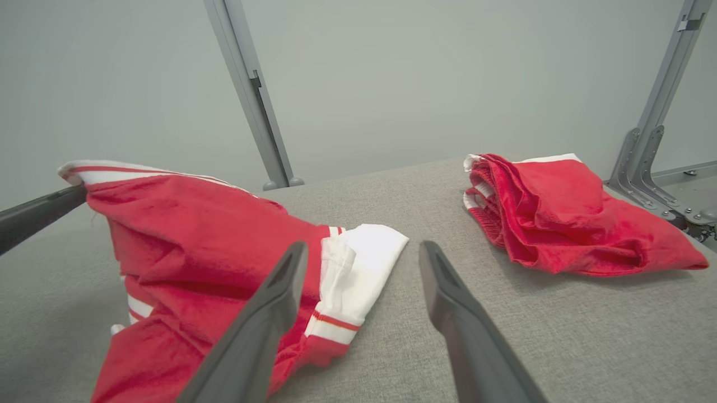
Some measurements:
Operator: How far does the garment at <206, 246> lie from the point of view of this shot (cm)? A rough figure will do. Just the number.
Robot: 16
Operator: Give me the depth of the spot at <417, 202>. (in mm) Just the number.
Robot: 332
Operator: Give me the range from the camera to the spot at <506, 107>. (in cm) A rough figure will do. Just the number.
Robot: 69
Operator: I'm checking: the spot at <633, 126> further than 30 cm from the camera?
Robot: yes
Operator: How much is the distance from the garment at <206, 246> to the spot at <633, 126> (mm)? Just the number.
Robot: 1079
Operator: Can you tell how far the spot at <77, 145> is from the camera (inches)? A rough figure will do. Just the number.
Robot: 26
